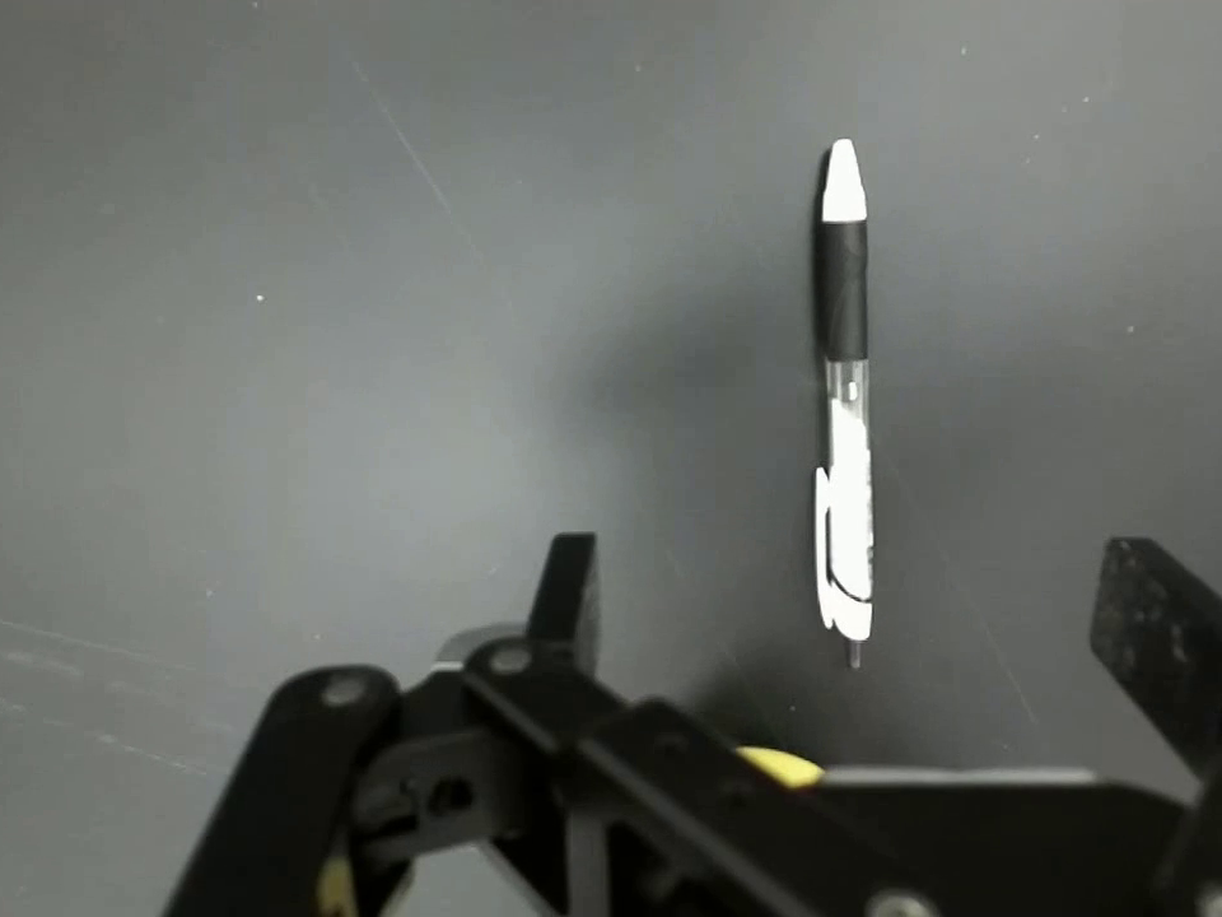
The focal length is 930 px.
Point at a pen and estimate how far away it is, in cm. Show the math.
Pixel: (842, 233)
Opposite edges: (843, 139), (843, 636)
Size in the image = 636 - 139 = 497 px
Actual size ≈ 13.3 cm
Depth = focal length × actual size / size in the image = 930 × 13.3 / 497 = 24.9 cm
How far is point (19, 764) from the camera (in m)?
0.272
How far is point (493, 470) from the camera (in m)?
0.255
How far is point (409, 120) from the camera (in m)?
0.236
